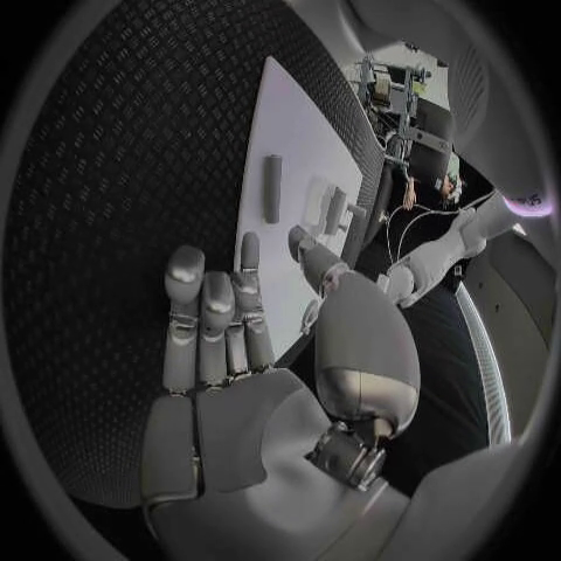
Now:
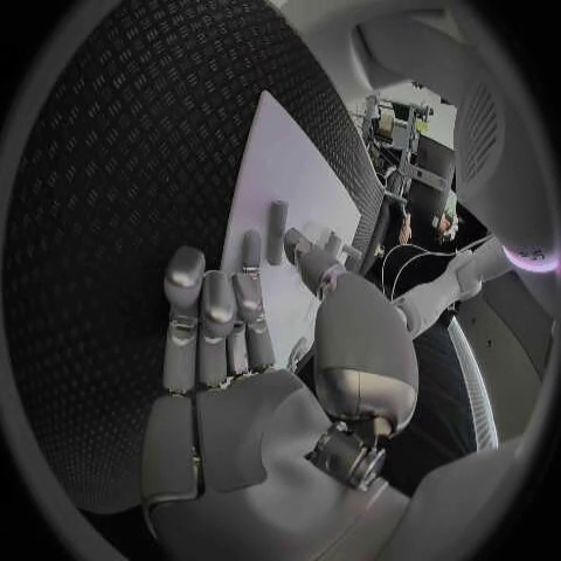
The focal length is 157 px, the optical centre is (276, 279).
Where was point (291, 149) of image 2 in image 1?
[294, 109]
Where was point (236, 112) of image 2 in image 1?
[245, 79]
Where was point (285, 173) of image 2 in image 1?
[291, 132]
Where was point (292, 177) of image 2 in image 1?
[297, 135]
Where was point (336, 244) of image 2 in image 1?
[340, 201]
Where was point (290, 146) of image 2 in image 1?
[293, 107]
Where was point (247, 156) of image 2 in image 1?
[257, 116]
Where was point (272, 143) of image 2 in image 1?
[278, 104]
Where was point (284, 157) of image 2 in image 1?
[289, 117]
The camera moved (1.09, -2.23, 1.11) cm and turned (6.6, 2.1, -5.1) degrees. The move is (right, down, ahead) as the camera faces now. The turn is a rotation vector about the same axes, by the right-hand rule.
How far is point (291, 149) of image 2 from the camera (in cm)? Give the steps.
Same point in image 1: (294, 109)
Lens distortion: too large to triangulate
Depth by eye ≈ 12.8 cm
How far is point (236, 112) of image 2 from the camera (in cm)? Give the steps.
Same point in image 1: (245, 79)
Lens distortion: too large to triangulate
Depth by eye ≈ 8.4 cm
